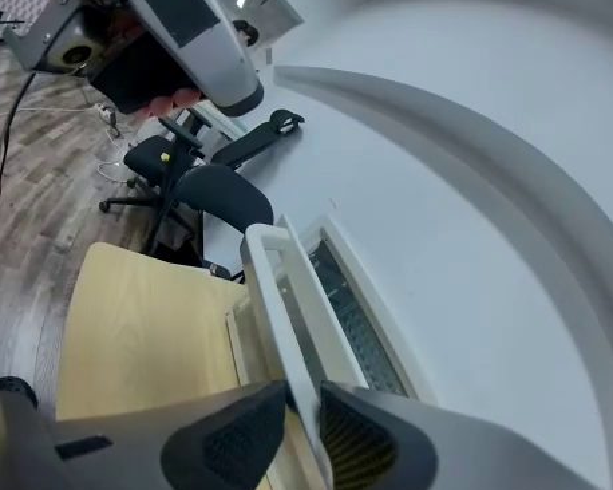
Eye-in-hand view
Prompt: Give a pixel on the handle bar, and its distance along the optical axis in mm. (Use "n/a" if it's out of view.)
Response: (271, 293), 133 mm

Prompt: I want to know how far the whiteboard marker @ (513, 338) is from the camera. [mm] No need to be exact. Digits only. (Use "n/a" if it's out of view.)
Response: n/a

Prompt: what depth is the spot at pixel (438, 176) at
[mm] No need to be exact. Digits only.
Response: 604

